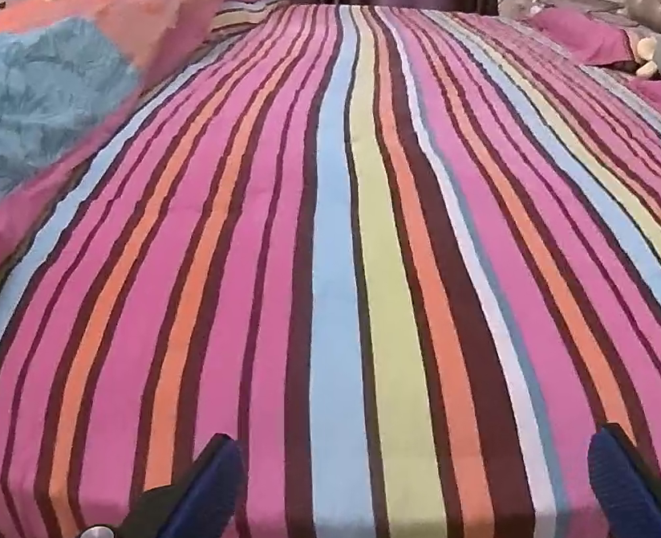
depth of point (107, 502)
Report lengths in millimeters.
around 236mm
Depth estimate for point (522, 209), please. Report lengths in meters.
around 0.438m
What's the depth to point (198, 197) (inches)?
around 18.1in
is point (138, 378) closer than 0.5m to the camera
yes
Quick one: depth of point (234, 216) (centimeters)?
around 43.1cm
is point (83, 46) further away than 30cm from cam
yes
